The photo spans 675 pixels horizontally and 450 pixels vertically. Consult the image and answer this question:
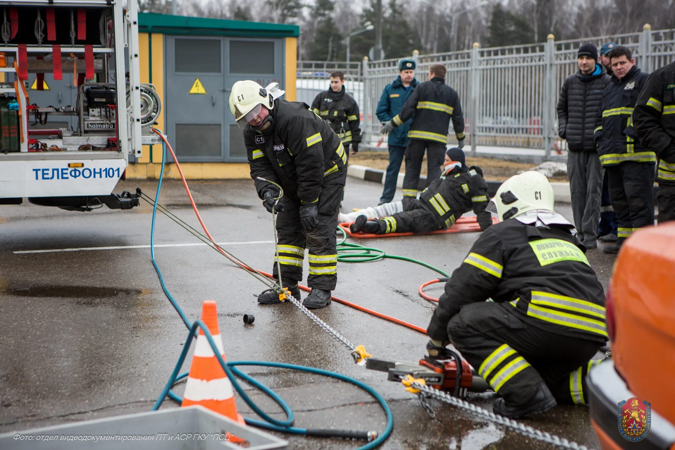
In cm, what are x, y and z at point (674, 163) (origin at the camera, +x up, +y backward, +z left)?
(52, -588, -285)

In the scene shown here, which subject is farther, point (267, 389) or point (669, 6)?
point (669, 6)

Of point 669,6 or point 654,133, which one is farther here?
point 669,6

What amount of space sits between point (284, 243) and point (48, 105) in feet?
30.8

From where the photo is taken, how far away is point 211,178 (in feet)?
45.3

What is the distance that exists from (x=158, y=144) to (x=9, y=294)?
839 cm

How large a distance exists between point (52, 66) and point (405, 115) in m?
4.32

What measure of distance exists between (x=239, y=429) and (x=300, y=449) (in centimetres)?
48

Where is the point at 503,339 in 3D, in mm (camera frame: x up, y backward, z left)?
(-542, -3301, -789)

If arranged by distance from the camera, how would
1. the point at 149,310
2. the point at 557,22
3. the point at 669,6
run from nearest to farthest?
the point at 149,310 → the point at 669,6 → the point at 557,22

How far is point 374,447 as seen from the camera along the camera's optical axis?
297cm

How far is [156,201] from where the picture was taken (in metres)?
6.94

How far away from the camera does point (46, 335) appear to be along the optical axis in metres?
4.44

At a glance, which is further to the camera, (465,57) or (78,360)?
(465,57)

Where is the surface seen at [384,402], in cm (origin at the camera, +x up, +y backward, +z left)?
(-86, -338, -23)

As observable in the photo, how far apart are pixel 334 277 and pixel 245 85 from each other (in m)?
1.56

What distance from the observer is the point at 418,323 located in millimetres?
4812

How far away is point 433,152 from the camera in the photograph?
9172 mm

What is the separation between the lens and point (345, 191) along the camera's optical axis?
12.3 meters

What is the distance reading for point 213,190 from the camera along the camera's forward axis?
483 inches

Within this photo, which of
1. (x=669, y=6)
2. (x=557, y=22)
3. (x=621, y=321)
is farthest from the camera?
(x=557, y=22)

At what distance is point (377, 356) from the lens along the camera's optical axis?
4.13m

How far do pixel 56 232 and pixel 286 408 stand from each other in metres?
5.80
